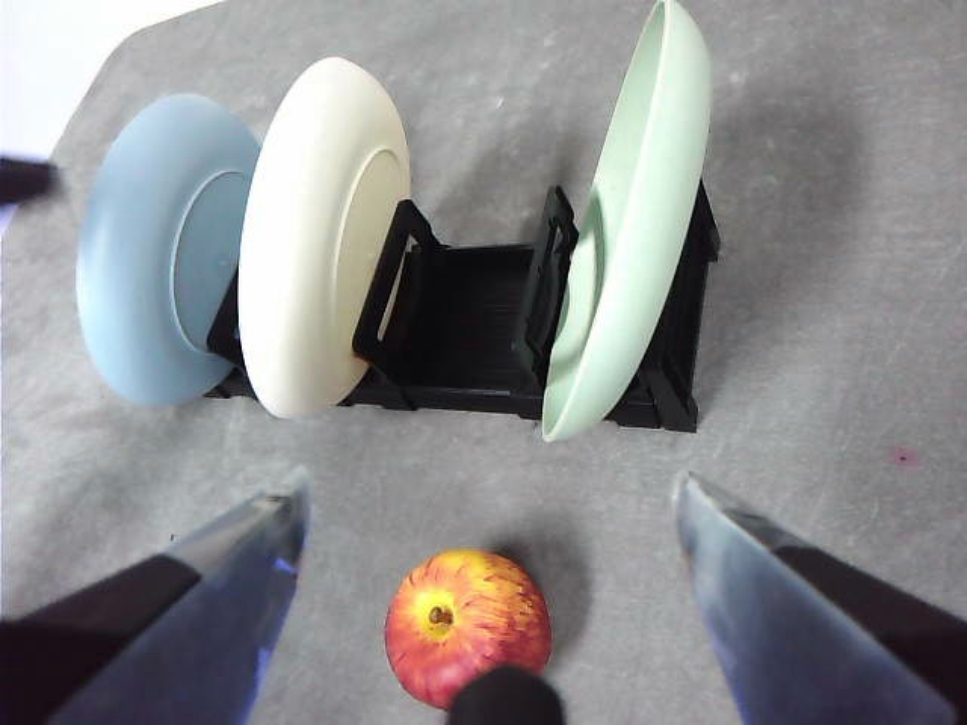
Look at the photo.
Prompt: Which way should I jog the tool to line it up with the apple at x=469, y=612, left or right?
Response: Left, as far as I can tell.

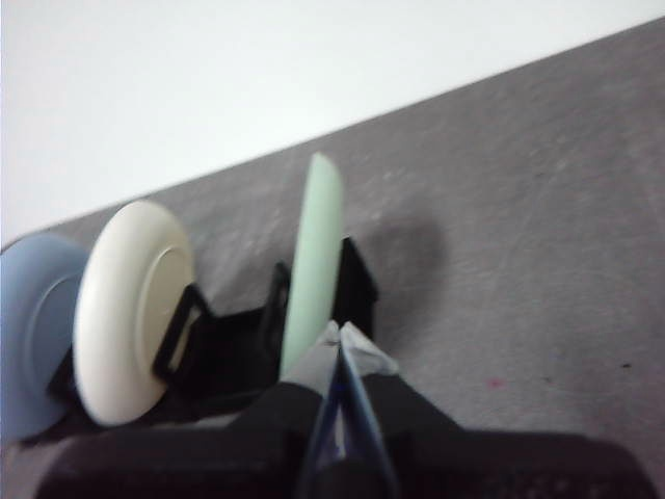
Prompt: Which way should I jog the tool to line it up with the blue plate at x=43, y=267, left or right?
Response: Left, as far as I can tell.

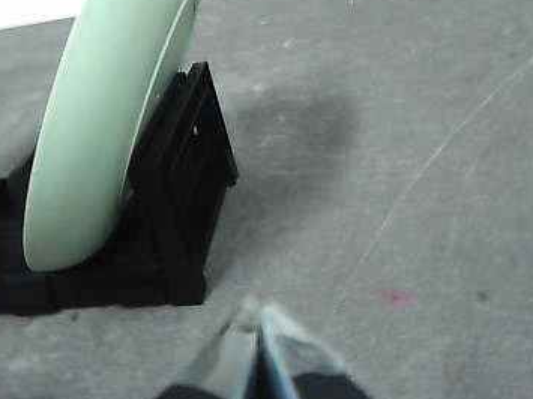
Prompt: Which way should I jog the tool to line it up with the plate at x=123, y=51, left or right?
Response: Left, as far as I can tell.

